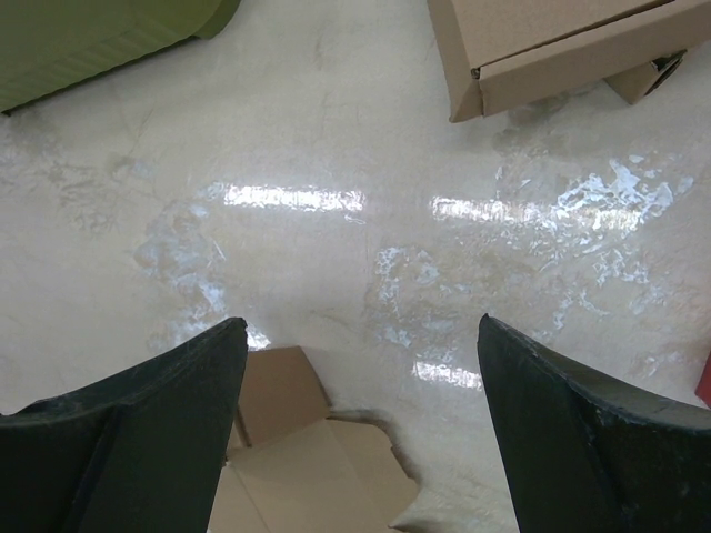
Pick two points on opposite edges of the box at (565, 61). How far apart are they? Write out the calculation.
Physical size ≈ 12.2 cm
Edges: (442, 61), (680, 61)
Apparent size = 680 − 442 = 238 px
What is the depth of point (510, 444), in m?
0.115
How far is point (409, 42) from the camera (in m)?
0.317
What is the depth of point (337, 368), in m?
0.348
